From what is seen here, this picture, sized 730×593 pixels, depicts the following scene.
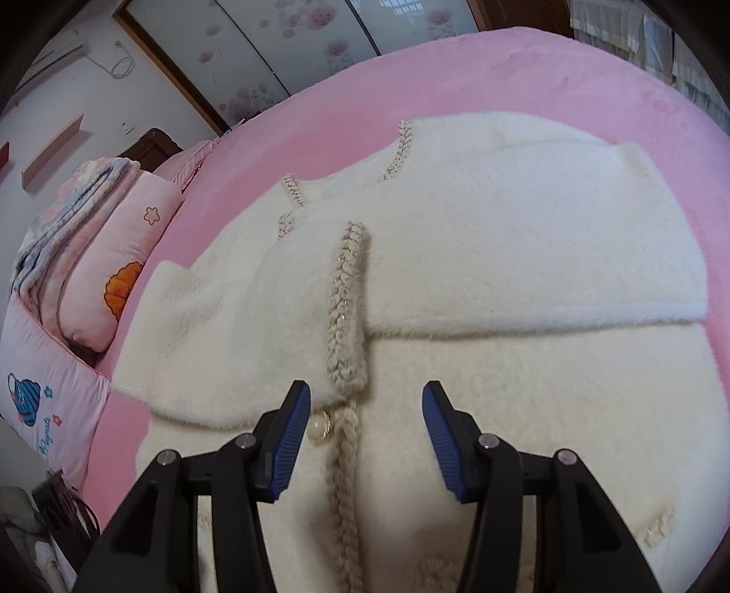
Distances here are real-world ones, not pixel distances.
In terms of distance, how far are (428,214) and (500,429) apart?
0.16 meters

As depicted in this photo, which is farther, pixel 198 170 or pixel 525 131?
pixel 198 170

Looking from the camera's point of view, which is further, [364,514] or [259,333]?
[259,333]

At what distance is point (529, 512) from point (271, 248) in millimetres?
300

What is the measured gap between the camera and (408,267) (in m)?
0.19

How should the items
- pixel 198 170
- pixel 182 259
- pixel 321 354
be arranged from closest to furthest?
pixel 321 354, pixel 182 259, pixel 198 170

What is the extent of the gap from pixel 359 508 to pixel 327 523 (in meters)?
0.02

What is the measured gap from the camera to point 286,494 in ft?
0.48

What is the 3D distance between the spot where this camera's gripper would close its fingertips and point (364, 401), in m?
0.03

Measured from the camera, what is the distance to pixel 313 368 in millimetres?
183

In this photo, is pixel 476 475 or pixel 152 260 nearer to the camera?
pixel 476 475

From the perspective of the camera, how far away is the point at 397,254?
0.20 metres

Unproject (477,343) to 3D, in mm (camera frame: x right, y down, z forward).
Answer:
(62, 16, 148)

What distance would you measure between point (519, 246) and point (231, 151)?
3.625 feet

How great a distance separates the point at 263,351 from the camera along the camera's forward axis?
21.5 cm

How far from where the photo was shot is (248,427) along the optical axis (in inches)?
7.26

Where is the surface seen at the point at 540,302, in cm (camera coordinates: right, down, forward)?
(10.0, -0.7, 13.9)

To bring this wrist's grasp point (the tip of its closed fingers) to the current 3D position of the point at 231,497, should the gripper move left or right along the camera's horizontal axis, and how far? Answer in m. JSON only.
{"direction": "left", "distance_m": 0.034}

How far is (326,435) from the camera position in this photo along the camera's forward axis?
157mm

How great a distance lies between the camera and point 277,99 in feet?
4.97

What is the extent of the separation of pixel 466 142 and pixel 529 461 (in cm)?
27.8

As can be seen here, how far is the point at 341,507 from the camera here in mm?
128

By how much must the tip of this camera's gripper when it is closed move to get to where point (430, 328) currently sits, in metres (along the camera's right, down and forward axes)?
(0.037, -0.029, 0.034)

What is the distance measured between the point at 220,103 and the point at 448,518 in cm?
249.4

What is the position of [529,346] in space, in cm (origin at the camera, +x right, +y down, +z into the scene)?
(8.8, 1.7, 13.3)

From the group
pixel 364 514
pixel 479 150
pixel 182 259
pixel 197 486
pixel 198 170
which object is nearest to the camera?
pixel 197 486

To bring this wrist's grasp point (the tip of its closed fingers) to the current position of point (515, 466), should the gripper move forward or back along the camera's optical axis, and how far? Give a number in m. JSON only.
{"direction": "back", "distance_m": 0.067}
